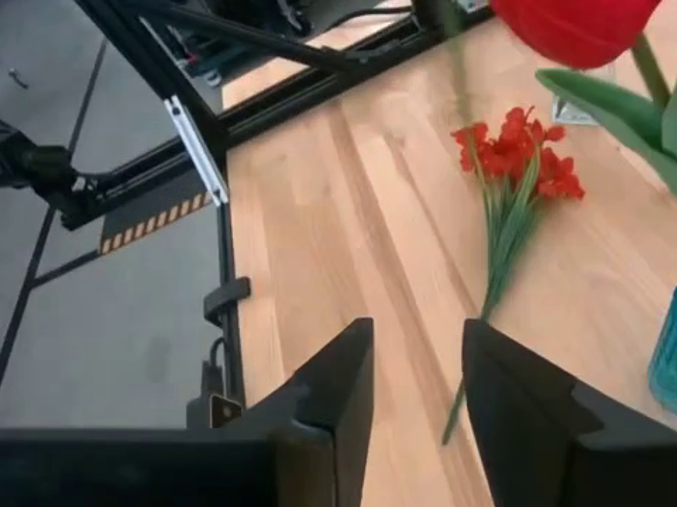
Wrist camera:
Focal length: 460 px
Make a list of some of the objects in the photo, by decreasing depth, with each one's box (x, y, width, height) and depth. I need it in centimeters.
red artificial flower: [453, 107, 131, 92], 44.2 cm
red artificial flower: [491, 0, 170, 69], 11.2 cm

